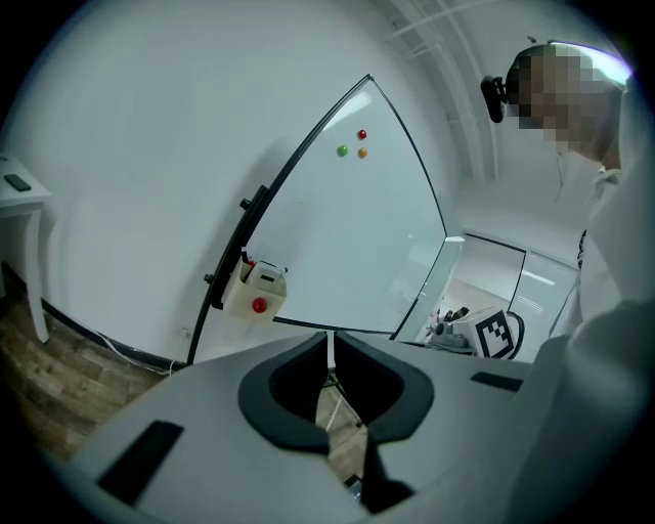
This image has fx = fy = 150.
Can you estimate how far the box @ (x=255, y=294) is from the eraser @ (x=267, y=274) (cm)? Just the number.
5
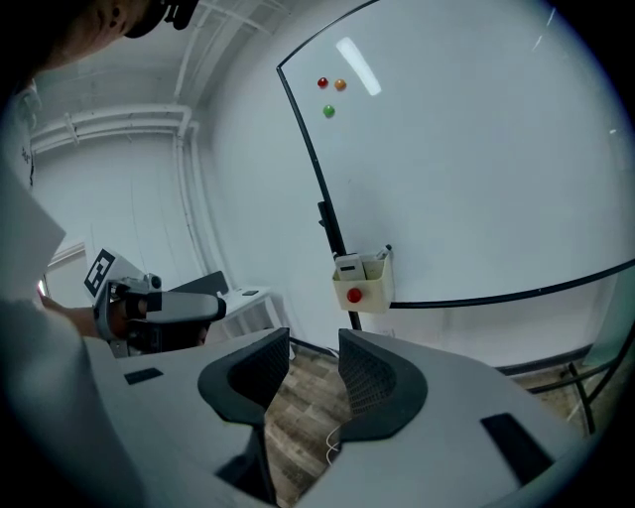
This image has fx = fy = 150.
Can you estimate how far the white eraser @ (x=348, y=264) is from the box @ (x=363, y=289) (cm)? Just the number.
6
